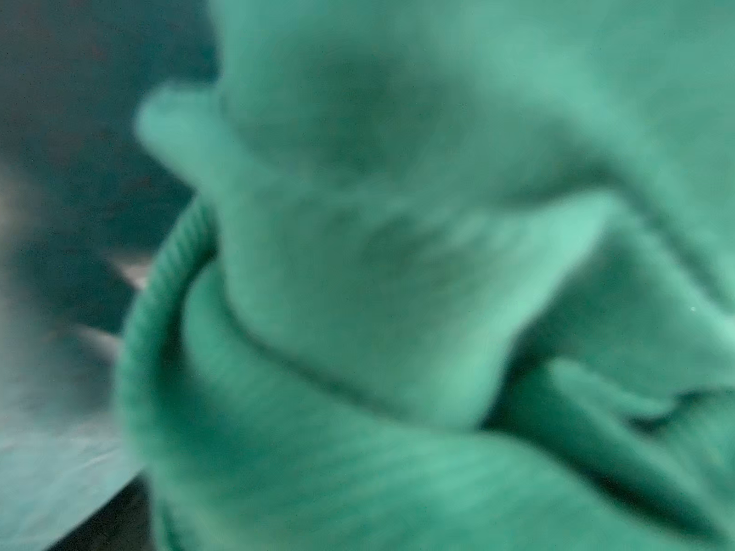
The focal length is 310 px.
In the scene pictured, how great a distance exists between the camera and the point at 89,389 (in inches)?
3.10

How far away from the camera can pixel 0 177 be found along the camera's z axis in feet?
0.170

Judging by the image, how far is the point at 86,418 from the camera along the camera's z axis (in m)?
0.082

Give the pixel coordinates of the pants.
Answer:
[393,287]

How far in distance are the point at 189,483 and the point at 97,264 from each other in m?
0.050

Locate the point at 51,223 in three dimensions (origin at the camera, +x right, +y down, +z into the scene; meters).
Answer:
(-0.063, -0.010, 0.059)

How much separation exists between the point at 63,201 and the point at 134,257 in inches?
0.63

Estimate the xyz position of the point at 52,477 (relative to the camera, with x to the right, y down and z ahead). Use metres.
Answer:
(-0.091, 0.054, 0.085)

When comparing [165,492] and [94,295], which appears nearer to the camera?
[165,492]

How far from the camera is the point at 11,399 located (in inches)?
2.76

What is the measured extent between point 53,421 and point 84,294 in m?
0.038

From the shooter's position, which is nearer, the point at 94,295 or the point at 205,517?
the point at 205,517

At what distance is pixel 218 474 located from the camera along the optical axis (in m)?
0.047

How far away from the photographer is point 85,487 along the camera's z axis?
0.093 meters

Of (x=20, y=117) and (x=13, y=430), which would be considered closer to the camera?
(x=20, y=117)

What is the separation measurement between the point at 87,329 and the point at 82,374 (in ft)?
0.045

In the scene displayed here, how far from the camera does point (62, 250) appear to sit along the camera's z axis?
62 mm

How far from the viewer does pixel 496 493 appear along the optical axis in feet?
0.167
